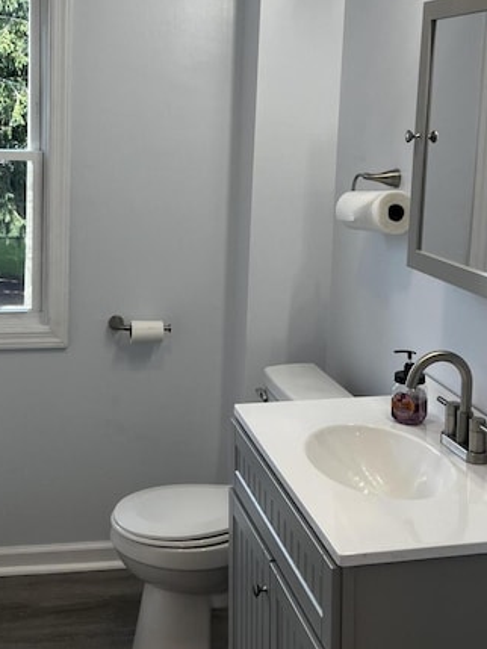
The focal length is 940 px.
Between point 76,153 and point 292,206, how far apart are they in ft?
2.34

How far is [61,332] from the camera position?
3072 mm

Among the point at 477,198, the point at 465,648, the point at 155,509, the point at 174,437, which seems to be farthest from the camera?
the point at 174,437

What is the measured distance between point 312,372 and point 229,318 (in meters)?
0.43

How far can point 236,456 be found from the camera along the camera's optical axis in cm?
229

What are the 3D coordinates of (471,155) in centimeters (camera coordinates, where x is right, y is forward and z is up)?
(50, 208, 38)

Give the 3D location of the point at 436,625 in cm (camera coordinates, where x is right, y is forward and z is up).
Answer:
(33, 172, -51)

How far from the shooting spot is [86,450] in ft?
10.5

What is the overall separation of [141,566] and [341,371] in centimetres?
84

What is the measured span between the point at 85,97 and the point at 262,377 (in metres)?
1.06

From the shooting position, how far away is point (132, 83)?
2937 mm

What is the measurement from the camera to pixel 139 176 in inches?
119

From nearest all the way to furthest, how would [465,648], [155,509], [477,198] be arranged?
1. [465,648]
2. [477,198]
3. [155,509]

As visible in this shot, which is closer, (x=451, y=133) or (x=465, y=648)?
(x=465, y=648)

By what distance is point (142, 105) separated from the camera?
2965mm

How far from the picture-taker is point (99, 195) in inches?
118

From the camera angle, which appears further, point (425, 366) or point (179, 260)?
point (179, 260)

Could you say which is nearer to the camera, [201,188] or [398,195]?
[398,195]

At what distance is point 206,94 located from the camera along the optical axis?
3007 millimetres

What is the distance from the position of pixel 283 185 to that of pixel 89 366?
2.92ft

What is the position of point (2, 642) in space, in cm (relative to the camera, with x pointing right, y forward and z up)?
(-72, 286, -94)

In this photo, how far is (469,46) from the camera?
2075 mm

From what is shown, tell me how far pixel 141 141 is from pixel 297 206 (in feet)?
1.80
